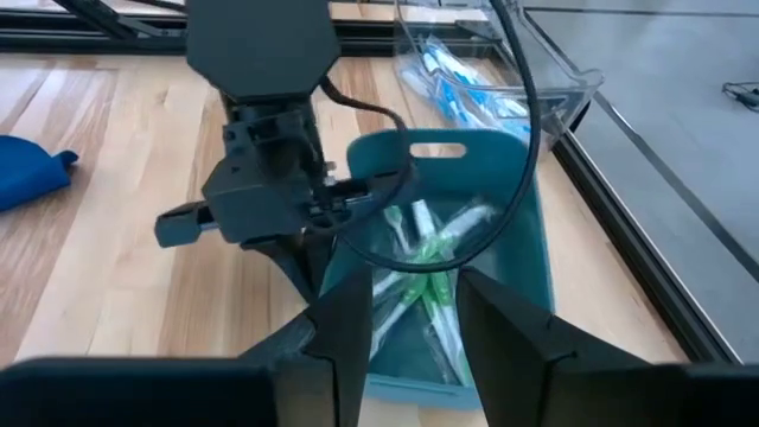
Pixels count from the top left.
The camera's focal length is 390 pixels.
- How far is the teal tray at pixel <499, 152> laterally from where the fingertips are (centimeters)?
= 9.5 to the right
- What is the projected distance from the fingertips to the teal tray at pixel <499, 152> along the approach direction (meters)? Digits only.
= 0.244
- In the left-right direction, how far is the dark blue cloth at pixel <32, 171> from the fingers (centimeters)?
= 30.3 to the left
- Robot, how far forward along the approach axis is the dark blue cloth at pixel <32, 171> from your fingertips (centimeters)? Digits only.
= 21.6
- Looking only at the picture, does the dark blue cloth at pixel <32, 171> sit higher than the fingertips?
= yes
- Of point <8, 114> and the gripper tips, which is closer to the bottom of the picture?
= the gripper tips
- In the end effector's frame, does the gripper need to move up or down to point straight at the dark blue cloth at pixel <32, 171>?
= down
